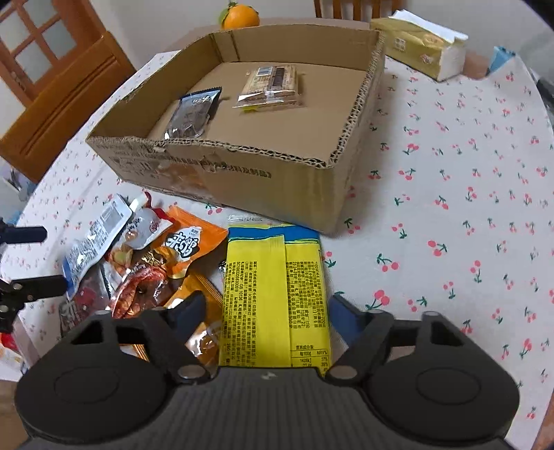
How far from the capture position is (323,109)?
0.236 metres

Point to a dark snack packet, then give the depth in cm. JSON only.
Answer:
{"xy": [194, 113], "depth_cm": 24.5}

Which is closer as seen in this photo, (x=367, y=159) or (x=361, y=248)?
(x=361, y=248)

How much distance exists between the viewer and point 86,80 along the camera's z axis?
40.8 centimetres

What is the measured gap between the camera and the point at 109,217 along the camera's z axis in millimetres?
223

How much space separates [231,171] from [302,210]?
5.3cm

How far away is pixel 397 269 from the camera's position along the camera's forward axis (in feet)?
0.552

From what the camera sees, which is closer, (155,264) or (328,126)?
(155,264)

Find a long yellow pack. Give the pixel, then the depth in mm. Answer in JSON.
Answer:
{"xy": [275, 294], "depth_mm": 151}

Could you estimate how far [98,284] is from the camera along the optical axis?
199mm

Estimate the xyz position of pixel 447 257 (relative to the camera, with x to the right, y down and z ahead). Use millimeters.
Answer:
(138, 16, 162)

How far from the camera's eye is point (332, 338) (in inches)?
6.19

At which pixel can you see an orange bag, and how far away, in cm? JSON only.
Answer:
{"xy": [188, 242], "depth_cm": 19.8}

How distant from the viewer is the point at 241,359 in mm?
128

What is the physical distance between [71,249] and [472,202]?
1.364 feet

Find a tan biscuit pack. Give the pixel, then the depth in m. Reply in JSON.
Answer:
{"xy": [272, 84], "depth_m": 0.233}

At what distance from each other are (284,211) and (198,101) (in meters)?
0.175

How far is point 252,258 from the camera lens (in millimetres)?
170

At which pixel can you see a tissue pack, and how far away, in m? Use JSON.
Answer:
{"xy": [419, 48], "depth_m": 0.232}

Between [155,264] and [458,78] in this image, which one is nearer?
[155,264]

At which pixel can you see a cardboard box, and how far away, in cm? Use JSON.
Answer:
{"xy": [262, 172], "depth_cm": 14.5}

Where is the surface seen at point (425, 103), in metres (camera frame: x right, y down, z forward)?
(0.189, -0.160, 0.235)

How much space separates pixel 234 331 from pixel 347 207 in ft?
0.418
